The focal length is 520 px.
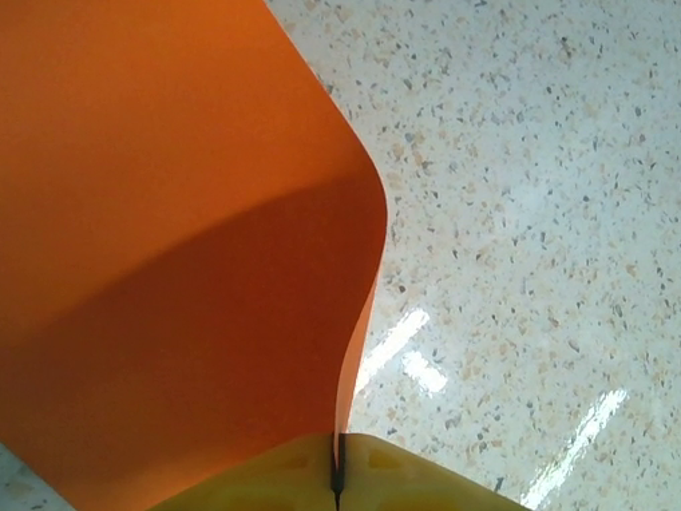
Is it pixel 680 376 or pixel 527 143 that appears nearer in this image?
pixel 527 143

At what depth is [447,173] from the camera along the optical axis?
0.161m

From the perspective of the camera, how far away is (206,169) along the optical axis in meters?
0.123

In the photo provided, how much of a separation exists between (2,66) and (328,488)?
0.102 metres

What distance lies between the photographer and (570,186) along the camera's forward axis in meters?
0.185

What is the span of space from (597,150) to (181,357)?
0.531 feet

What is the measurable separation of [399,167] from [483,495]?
10.3 cm

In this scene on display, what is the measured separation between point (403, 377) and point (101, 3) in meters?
0.120

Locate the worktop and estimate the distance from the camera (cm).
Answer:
[546, 153], 18.0 cm

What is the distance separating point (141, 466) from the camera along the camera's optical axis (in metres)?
0.114

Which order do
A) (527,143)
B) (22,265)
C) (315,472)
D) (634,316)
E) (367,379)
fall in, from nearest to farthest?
(315,472) → (22,265) → (367,379) → (527,143) → (634,316)

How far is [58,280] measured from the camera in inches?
4.20

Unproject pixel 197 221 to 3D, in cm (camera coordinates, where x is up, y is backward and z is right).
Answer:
(0.8, -12.2, -3.4)

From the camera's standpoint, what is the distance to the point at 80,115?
0.110 m

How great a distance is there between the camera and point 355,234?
5.62 inches

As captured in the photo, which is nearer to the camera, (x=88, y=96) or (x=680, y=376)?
(x=88, y=96)

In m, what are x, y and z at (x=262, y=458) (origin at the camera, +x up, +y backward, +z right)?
(-0.031, -0.078, -0.012)

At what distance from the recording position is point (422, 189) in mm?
156
